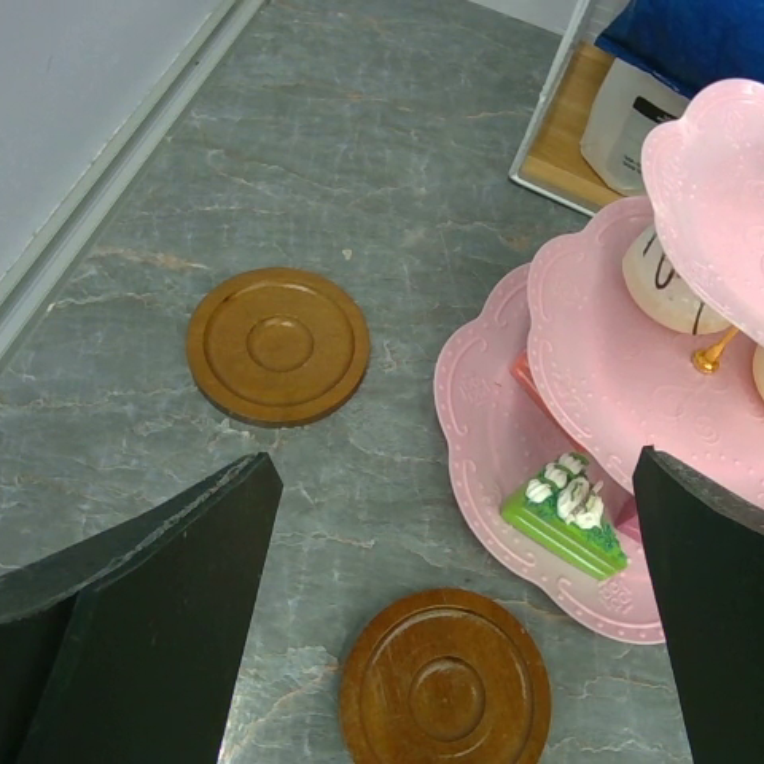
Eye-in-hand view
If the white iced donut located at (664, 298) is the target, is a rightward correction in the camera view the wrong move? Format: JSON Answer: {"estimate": "no"}
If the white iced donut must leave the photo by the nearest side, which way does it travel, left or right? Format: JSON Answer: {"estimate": "right"}
